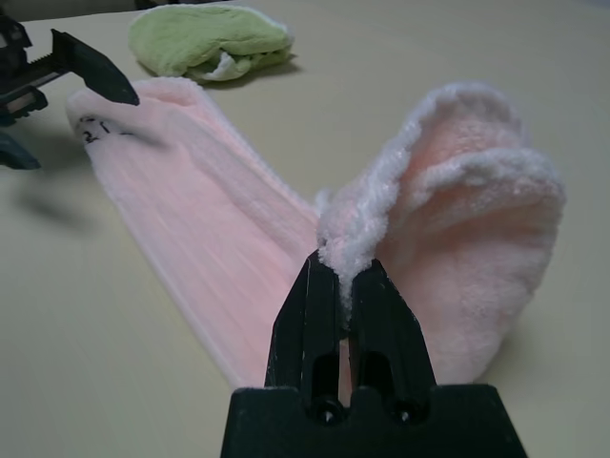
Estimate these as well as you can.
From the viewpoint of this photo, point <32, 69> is 10.3 in away.
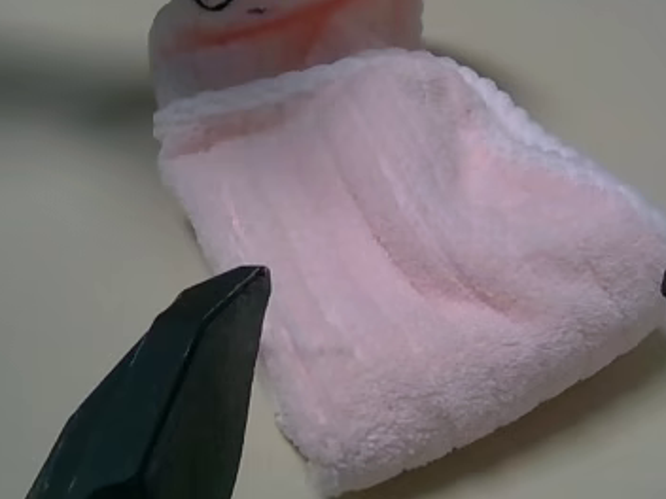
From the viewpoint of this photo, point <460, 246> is 8.0 in away.
